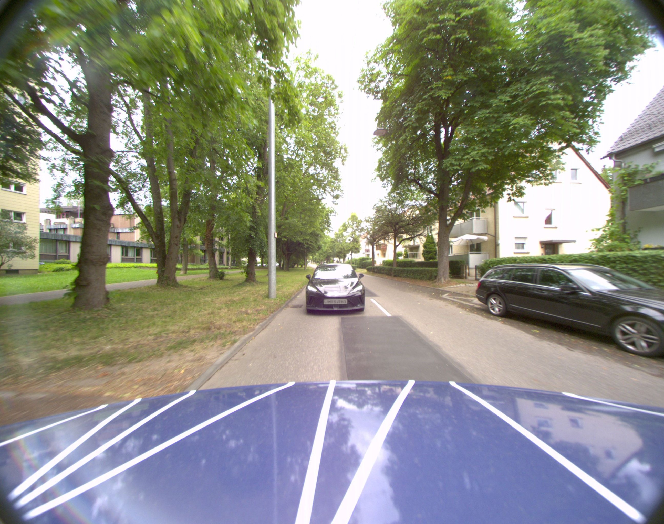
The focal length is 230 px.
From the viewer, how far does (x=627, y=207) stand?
1106cm

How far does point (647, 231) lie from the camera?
10.4 m

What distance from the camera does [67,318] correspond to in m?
5.84

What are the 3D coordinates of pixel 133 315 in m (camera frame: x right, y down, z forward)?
(-5.86, 1.47, 6.82)

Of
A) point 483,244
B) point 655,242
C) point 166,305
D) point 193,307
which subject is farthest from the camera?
point 483,244

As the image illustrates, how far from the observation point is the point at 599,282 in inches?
190

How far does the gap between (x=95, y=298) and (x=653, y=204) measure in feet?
65.3

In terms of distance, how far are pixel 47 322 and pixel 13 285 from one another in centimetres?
1345

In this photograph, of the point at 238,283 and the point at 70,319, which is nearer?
the point at 70,319

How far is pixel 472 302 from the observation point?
31.1ft

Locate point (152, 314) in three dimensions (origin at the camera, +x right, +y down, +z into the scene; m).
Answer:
(-5.45, 1.51, 7.03)

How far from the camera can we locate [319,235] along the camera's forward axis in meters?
40.0

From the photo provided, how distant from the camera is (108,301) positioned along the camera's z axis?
6.51 m

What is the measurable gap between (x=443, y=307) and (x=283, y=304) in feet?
19.5

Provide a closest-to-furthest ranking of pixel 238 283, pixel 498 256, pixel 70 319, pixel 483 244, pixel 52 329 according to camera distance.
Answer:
pixel 52 329, pixel 70 319, pixel 238 283, pixel 498 256, pixel 483 244

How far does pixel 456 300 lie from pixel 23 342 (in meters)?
12.6

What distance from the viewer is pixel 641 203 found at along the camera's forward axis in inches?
388

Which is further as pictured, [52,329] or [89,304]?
[89,304]

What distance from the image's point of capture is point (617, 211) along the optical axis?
11.3 m

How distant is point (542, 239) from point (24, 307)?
98.3 feet

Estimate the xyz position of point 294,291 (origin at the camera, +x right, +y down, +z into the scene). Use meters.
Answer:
(-2.00, 1.39, 12.02)

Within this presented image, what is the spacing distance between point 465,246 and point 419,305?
17116 millimetres
